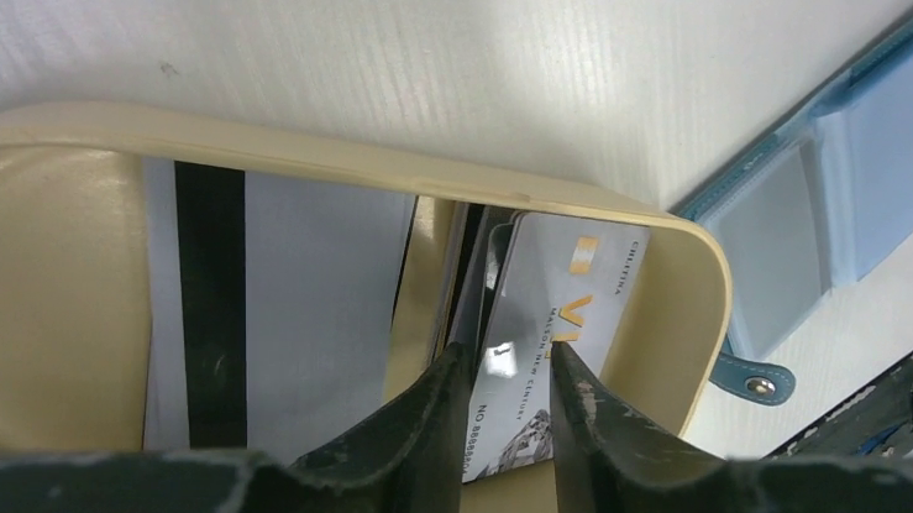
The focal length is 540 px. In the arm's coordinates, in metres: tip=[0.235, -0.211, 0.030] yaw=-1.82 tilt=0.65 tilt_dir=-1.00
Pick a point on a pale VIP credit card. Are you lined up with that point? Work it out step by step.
Pale VIP credit card: at (573, 256)
Going straight down, the gripper lands at: (507, 350)
Error right in the image: about 0.018 m
Error up in the image: about 0.026 m
Image right, in the arm's axes = (cos(yaw), sin(yaw)) = (cos(-1.82), sin(-1.82)) = (-0.247, -0.969)
Image up, in the arm's axes = (-sin(yaw), cos(yaw)) = (0.969, -0.247)
Move = error right * image right + error up * image up = 0.018 * (-0.247, -0.969) + 0.026 * (0.969, -0.247) = (0.021, -0.024) m
Target = tip + move = (0.235, -0.211) + (0.021, -0.024) = (0.256, -0.235) m
Length of the move = sqrt(0.021^2 + (-0.024)^2) = 0.032 m
Lined up (within 0.02 m)? 0.032 >= 0.02, so no
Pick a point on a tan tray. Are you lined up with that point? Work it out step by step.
Tan tray: at (64, 210)
Going straight down, the gripper lands at: (507, 350)
Error right in the image: about -0.088 m
Error up in the image: about 0.050 m
Image right, in the arm's axes = (cos(yaw), sin(yaw)) = (cos(-1.82), sin(-1.82)) = (-0.247, -0.969)
Image up, in the arm's axes = (-sin(yaw), cos(yaw)) = (0.969, -0.247)
Move = error right * image right + error up * image up = -0.088 * (-0.247, -0.969) + 0.050 * (0.969, -0.247) = (0.070, 0.073) m
Target = tip + move = (0.235, -0.211) + (0.070, 0.073) = (0.305, -0.138) m
Length of the move = sqrt(0.070^2 + 0.073^2) = 0.101 m
Lined up (within 0.02 m)? 0.101 >= 0.02, so no
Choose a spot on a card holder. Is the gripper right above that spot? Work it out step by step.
Card holder: at (813, 207)
Going straight down, the gripper lands at: (507, 350)
Error right in the image: about 0.153 m
Error up in the image: about 0.016 m
Image right, in the arm's axes = (cos(yaw), sin(yaw)) = (cos(-1.82), sin(-1.82)) = (-0.247, -0.969)
Image up, in the arm's axes = (-sin(yaw), cos(yaw)) = (0.969, -0.247)
Move = error right * image right + error up * image up = 0.153 * (-0.247, -0.969) + 0.016 * (0.969, -0.247) = (-0.022, -0.152) m
Target = tip + move = (0.235, -0.211) + (-0.022, -0.152) = (0.213, -0.363) m
Length of the move = sqrt((-0.022)^2 + (-0.152)^2) = 0.154 m
Lined up (within 0.02 m)? 0.154 >= 0.02, so no
